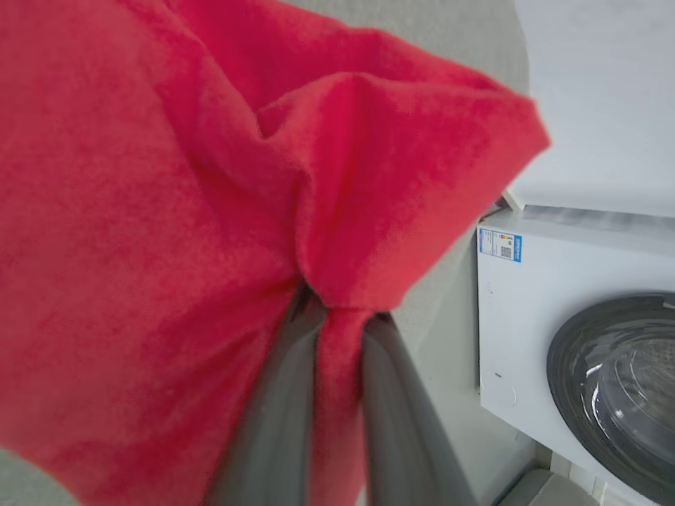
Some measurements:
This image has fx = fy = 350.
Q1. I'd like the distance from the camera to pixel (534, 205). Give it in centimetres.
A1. 83.5 cm

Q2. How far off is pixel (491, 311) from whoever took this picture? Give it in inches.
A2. 34.9 in

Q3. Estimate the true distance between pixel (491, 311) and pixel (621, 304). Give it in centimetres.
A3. 29.3 cm

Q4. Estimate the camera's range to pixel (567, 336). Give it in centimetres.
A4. 77.5 cm

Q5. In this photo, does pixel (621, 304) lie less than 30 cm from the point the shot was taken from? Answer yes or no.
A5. no

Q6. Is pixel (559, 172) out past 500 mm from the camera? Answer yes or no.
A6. yes

